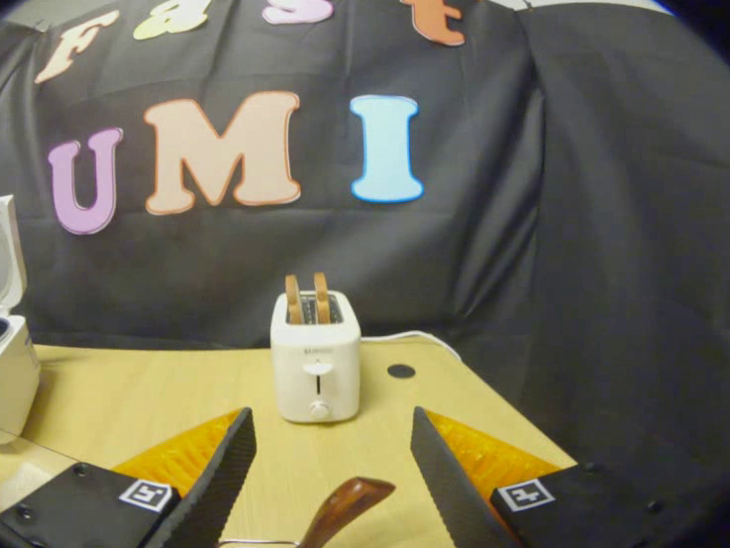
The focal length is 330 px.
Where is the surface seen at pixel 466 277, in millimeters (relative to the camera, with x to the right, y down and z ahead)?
(262, 10, 790)

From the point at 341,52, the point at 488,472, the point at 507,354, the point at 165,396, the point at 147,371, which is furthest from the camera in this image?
the point at 507,354

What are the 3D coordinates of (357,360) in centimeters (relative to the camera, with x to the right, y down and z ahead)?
(-1.0, 13.5, 42.3)

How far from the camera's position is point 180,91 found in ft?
1.793

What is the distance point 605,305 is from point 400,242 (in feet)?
1.806

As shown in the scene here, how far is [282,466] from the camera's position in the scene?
0.332 metres

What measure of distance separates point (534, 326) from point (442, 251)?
376 mm

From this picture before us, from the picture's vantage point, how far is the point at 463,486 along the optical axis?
3.00 inches

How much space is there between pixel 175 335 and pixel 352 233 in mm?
542

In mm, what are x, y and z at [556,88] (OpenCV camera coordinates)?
(572, -618, 644)

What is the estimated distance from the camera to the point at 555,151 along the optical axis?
706mm

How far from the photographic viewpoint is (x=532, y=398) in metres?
0.778

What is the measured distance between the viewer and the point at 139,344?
2.227ft

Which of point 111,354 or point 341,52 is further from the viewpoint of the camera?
point 341,52

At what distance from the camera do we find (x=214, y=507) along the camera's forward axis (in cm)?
6.7

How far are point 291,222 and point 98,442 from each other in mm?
642

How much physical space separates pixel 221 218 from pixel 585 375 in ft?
3.285

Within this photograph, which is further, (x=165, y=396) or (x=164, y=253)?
(x=164, y=253)

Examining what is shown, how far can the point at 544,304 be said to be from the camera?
30.63 inches

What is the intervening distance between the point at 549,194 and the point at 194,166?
90.8cm

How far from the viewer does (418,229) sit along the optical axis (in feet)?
2.451

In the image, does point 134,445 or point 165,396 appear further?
point 165,396

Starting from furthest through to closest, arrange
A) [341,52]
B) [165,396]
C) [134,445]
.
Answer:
1. [341,52]
2. [165,396]
3. [134,445]
